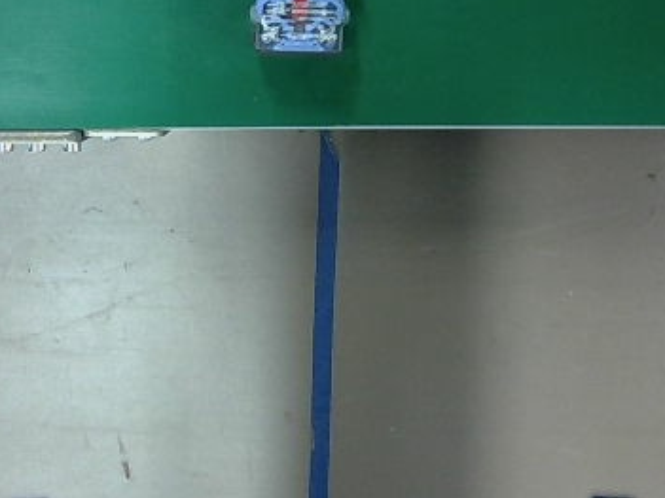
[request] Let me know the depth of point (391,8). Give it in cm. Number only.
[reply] 35.6
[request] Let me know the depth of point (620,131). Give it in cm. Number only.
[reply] 44.6
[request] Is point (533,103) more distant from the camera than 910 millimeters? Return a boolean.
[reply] false
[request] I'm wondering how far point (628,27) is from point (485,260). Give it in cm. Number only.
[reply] 13.9
